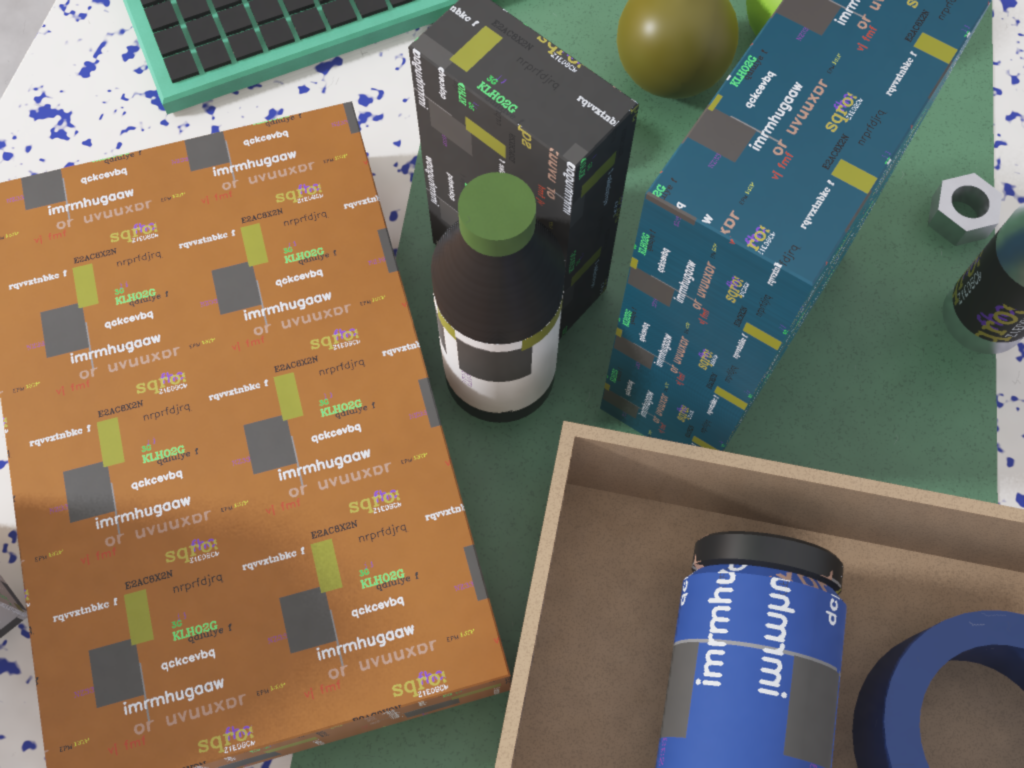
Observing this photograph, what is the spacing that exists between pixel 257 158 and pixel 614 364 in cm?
21.2

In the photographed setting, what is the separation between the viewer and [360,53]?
26.24 inches

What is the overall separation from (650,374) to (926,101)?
0.550ft

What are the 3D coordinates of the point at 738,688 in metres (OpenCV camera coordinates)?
(0.092, 0.124, 0.462)

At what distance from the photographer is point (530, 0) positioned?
26.77 inches

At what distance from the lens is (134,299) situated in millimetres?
548

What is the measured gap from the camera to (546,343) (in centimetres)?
51.1

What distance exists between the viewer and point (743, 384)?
1.523 ft

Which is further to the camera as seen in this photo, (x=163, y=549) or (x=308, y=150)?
(x=308, y=150)

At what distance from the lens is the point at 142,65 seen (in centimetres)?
66.3

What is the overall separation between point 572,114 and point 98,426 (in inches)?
10.20

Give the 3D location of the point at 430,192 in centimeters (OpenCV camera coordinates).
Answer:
(-4.1, -9.5, 56.6)

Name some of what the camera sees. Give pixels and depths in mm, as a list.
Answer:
- bottle (498, 300): 463 mm
- jar (755, 656): 465 mm

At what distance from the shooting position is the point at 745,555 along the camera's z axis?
1.596 feet

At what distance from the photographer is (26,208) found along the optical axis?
0.566 metres

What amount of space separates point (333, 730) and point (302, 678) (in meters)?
0.027

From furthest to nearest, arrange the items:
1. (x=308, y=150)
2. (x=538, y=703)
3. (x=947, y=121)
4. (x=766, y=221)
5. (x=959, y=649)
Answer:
1. (x=947, y=121)
2. (x=308, y=150)
3. (x=538, y=703)
4. (x=959, y=649)
5. (x=766, y=221)

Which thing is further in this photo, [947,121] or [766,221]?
[947,121]
